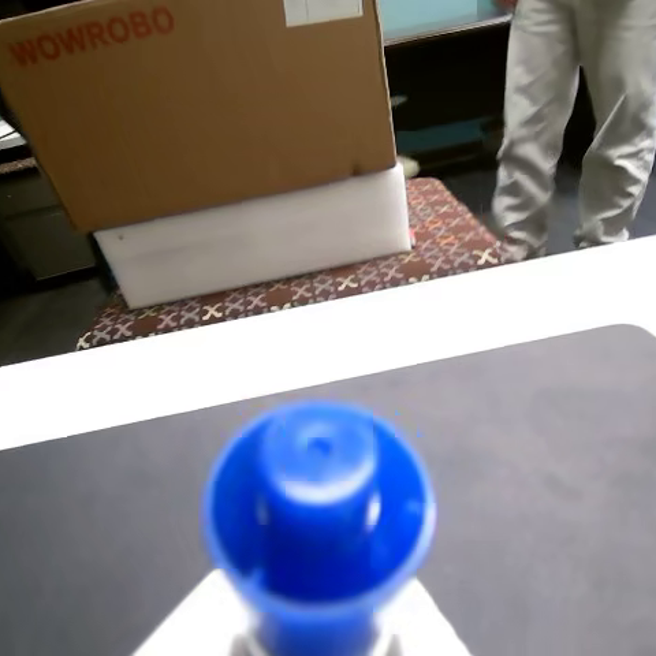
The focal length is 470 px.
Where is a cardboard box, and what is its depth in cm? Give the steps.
Position in the image: (157, 108)
Endpoints: (24, 129), (381, 56)
Apparent span = sqrt((381 - 24)^2 + (129 - 56)^2) = 364 px
Actual span: about 39.8 cm
Distance from the camera = focal length * actual span / apparent span = 470 * 39.8 / 364 = 51.4 cm
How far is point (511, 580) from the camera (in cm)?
13.9
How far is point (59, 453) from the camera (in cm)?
22.2
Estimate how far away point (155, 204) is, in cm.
57.6
